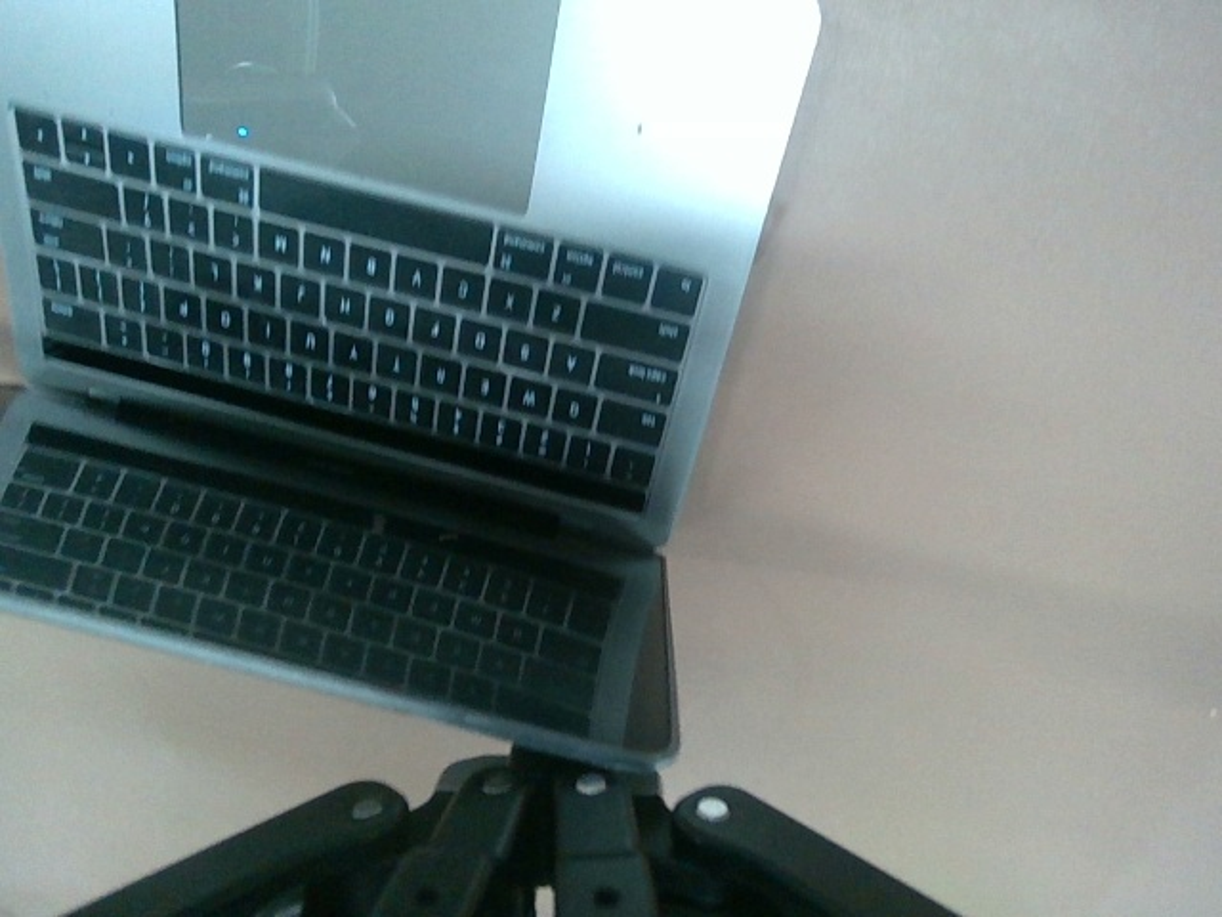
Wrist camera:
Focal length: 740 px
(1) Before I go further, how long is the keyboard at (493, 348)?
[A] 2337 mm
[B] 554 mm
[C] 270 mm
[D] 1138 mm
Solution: [C]
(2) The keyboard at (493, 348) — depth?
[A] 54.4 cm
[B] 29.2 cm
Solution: [B]
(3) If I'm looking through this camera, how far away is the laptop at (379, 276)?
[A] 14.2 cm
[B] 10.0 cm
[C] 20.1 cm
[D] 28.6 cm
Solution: [D]
